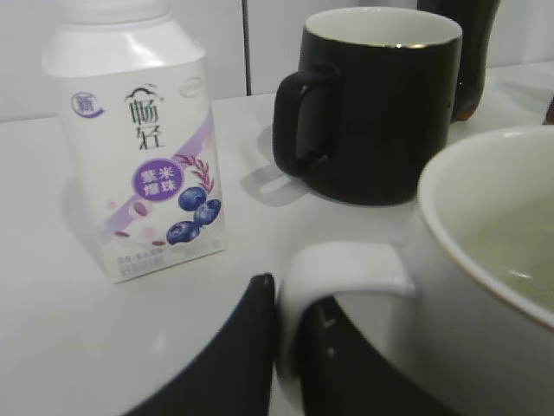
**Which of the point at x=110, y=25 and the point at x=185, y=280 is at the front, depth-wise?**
The point at x=110, y=25, by the look of it.

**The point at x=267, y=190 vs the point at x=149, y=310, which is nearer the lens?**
Going with the point at x=149, y=310.

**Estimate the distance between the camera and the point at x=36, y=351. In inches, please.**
That's 6.2 inches.

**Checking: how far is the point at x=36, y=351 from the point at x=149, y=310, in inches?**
My estimate is 1.6 inches.

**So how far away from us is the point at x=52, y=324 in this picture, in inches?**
The depth is 6.6 inches.

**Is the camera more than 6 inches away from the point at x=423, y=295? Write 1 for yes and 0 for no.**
0

